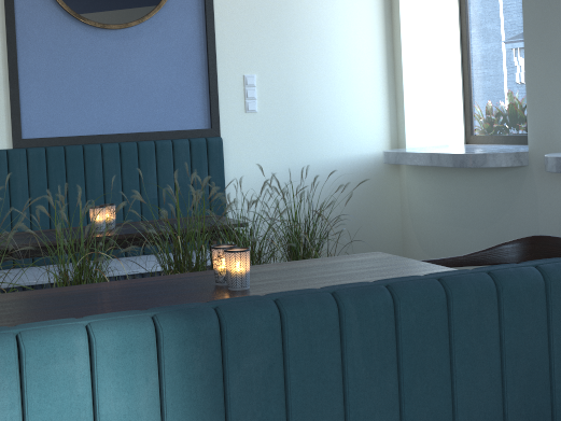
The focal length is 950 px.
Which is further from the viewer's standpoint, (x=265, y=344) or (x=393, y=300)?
(x=393, y=300)

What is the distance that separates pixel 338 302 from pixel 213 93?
4.44 m

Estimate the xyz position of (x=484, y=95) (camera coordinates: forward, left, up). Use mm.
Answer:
(6470, -1373, 781)

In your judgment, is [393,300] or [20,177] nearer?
[393,300]

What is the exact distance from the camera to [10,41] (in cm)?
549

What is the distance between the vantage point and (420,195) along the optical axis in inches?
252

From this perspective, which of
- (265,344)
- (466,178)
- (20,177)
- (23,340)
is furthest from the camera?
(466,178)

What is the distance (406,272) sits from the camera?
3.02 meters

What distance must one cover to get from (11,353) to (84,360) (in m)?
0.11

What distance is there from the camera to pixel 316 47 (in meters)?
6.30

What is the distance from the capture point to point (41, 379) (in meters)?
1.48

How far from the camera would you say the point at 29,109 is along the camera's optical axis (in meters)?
5.59

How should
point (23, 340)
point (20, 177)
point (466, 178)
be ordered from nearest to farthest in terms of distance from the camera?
point (23, 340)
point (20, 177)
point (466, 178)

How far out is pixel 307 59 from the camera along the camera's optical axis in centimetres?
628

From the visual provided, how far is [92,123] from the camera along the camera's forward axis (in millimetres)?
5742

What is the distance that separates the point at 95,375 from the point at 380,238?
5167mm

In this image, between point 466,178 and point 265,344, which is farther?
point 466,178

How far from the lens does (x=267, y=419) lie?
164cm

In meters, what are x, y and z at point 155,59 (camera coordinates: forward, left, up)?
(5.87, 0.78, 0.94)

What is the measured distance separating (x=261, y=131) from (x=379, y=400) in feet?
14.9

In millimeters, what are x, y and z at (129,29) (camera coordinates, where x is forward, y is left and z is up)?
(5790, 928, 1113)

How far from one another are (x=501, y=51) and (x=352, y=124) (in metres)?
1.08

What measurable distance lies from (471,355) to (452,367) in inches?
1.6
